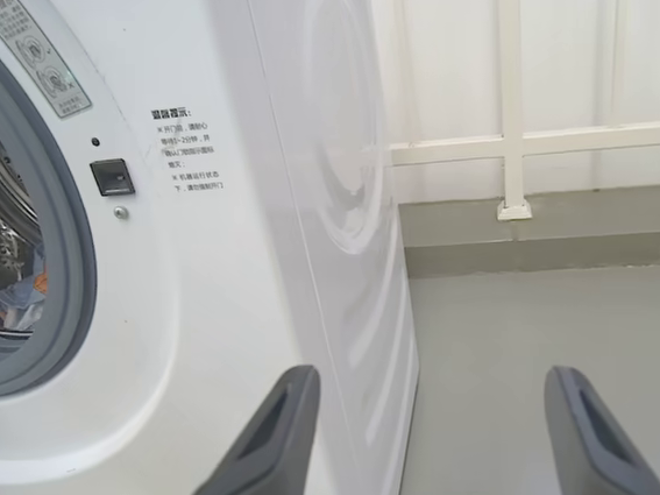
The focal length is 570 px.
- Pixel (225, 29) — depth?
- Approximately 30.1 centimeters
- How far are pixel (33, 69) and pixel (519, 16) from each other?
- Approximately 89.3 centimeters
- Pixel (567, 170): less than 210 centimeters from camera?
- Yep
